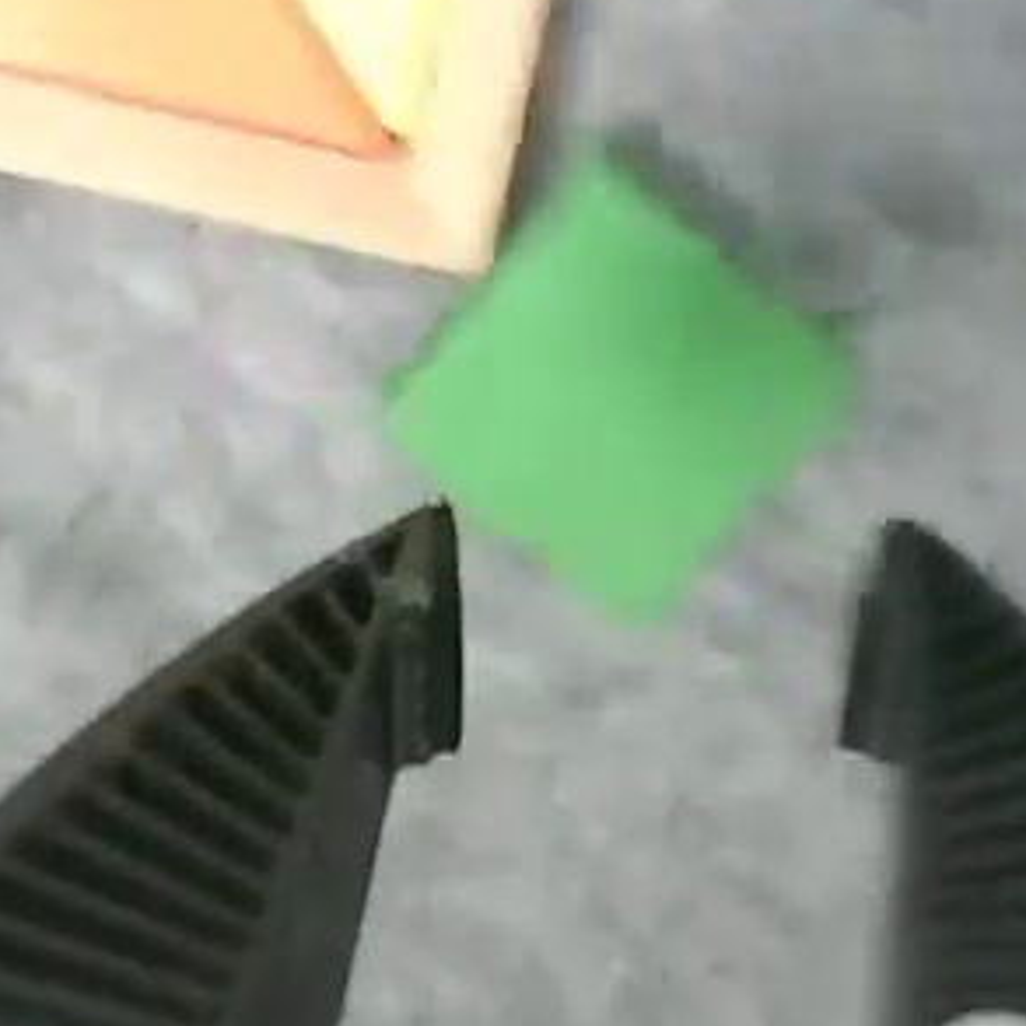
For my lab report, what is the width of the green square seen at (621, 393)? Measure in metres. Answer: ~0.04 m.
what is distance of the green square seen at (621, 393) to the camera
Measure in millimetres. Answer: ~160 mm.
